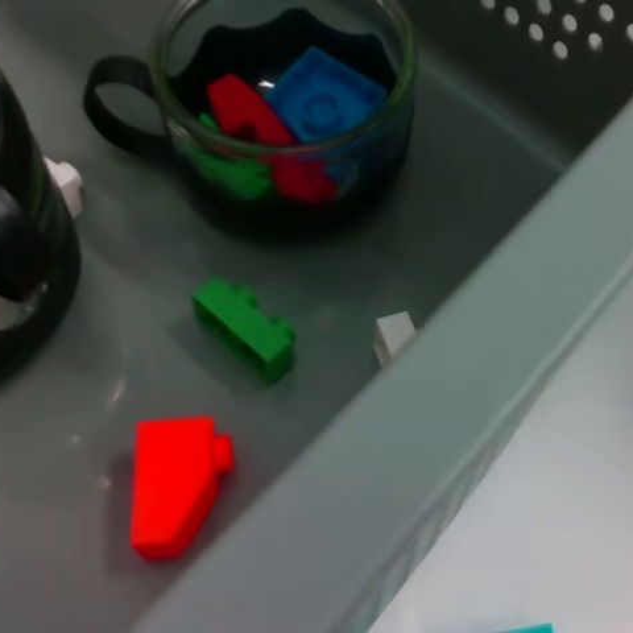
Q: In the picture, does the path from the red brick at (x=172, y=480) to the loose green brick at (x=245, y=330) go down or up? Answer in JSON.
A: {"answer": "up"}
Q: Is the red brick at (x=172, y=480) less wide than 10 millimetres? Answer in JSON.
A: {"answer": false}
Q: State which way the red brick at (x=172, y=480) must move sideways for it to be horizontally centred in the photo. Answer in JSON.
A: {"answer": "right"}
